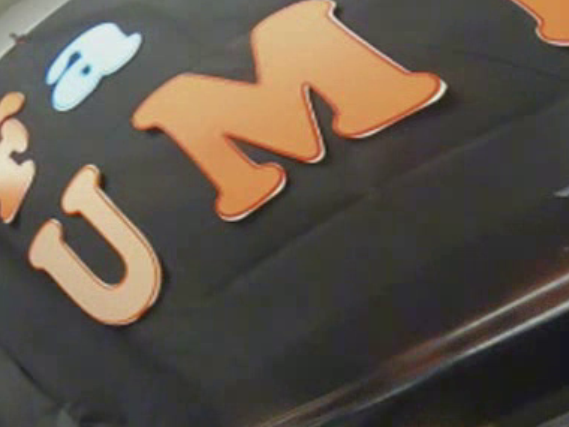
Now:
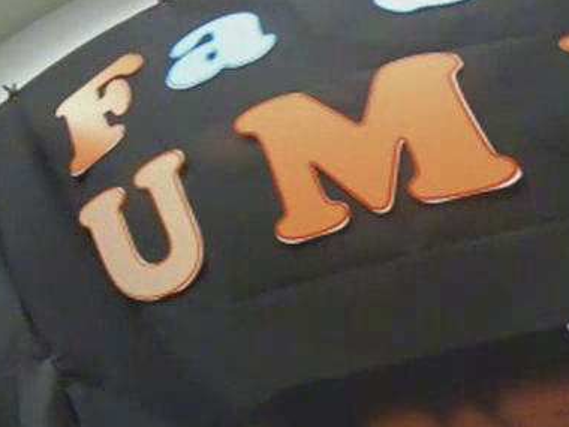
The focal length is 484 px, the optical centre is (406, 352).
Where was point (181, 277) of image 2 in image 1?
[149, 289]
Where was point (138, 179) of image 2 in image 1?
[66, 205]
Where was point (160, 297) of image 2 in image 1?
[138, 315]
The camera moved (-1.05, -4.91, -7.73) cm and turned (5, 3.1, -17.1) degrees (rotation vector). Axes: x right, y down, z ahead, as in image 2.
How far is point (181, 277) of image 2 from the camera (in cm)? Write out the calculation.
In image 1: (149, 289)
Lens distortion: too large to triangulate
Depth by eye ~ 74.2 cm
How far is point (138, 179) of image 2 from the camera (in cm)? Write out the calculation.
In image 1: (66, 205)
Lens distortion: too large to triangulate
Depth by eye ~ 69.4 cm
